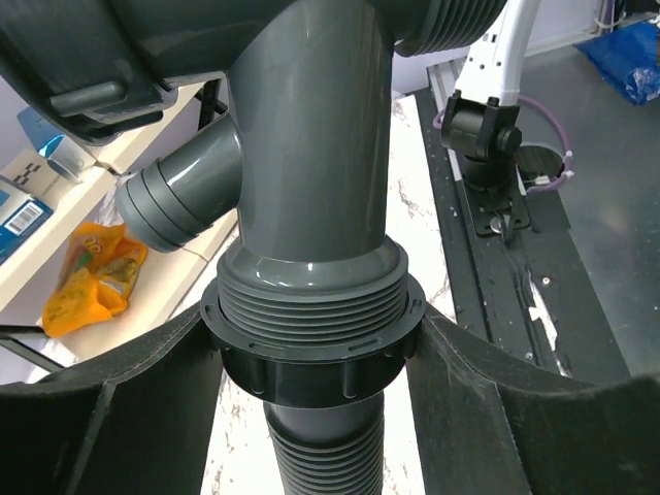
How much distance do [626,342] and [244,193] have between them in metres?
0.472

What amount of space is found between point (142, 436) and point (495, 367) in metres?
0.072

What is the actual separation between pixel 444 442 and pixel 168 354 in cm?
6.6

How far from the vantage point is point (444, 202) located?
0.602 m

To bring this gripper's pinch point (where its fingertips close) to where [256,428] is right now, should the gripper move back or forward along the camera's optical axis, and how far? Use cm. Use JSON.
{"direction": "forward", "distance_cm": 35.4}

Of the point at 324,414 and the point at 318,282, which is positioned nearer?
the point at 318,282

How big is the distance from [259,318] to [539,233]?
0.507m

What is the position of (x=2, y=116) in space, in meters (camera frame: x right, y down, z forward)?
(-0.585, -0.242, 0.708)

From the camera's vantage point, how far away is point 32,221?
472 mm

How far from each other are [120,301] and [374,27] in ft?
2.136

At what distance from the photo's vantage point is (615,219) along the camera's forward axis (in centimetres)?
49.8

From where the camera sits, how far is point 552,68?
67.5 cm

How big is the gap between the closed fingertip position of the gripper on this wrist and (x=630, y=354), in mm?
423

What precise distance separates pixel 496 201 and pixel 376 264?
1.652 feet

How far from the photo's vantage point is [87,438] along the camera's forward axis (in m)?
0.061

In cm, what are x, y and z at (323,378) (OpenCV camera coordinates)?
(-0.3, 3.4, 10.8)

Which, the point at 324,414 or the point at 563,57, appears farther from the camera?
the point at 563,57

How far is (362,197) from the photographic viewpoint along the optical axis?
0.342 ft

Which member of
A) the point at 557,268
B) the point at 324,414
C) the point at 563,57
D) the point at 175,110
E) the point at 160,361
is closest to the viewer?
the point at 160,361

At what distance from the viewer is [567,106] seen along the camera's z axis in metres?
0.620

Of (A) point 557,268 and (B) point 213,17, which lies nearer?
(B) point 213,17

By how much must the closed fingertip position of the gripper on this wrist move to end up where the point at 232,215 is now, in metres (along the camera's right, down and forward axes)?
(-0.170, -0.084, 0.560)

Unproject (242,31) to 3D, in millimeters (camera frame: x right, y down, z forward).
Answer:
(-19, -47, 86)

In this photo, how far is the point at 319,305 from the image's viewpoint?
10.3cm

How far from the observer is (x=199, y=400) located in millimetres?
113

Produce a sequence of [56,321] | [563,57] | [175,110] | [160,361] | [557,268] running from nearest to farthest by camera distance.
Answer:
[160,361]
[557,268]
[175,110]
[56,321]
[563,57]

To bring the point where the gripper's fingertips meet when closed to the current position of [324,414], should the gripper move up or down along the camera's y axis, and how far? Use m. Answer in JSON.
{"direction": "down", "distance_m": 0.033}
